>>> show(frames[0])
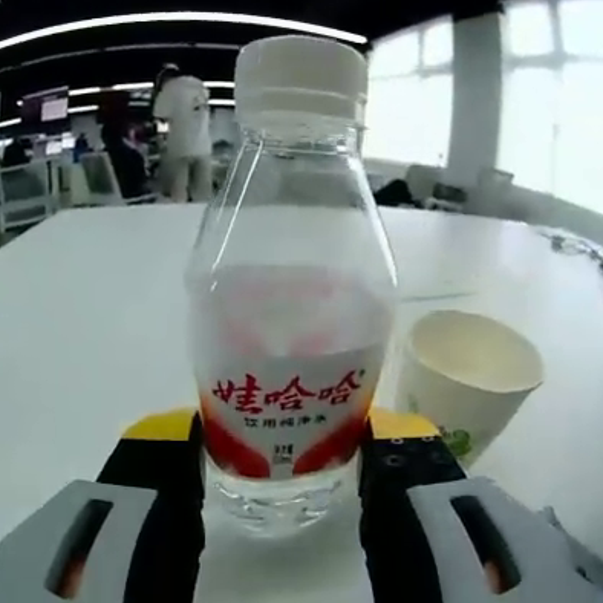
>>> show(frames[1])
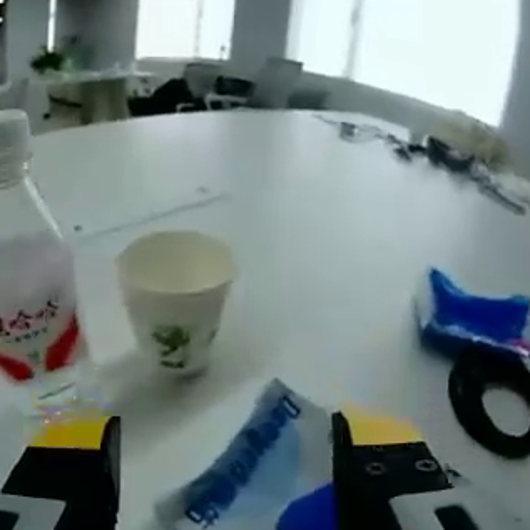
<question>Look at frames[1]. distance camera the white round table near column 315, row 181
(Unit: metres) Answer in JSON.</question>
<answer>{"value_m": 0.602}</answer>
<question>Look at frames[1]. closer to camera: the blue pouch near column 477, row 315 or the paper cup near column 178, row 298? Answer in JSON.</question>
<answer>{"value": "paper cup"}</answer>
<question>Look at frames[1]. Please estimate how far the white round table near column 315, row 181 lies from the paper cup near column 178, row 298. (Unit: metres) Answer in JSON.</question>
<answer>{"value_m": 0.491}</answer>
